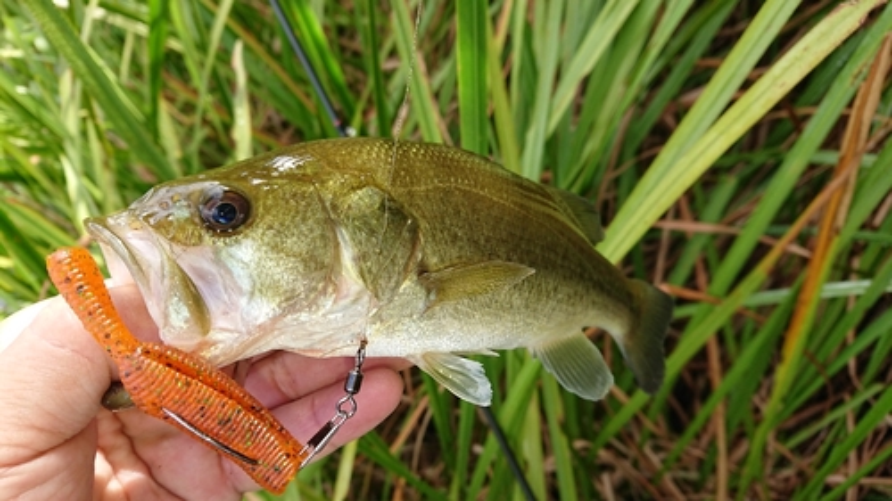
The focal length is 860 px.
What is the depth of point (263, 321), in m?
0.246
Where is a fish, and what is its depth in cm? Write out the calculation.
Location: (386, 266)
Opposite edges: (86, 223), (669, 303)
Apparent span = √((669 - 86)² + (303 - 223)²) = 588 px
Real span ≈ 17.9 cm
Distance from the camera = focal length · real span / apparent span = 860 · 17.9 / 588 = 26.2 cm
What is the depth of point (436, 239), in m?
0.269
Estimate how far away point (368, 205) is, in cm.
25.7
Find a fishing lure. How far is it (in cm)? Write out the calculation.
Location: (182, 384)
Opposite edges: (47, 266), (293, 473)
Apparent span = √((293 - 47)² + (473 - 266)²) = 322 px
Real span ≈ 8.8 cm
Distance from the camera = focal length · real span / apparent span = 860 · 8.8 / 322 = 23.5 cm
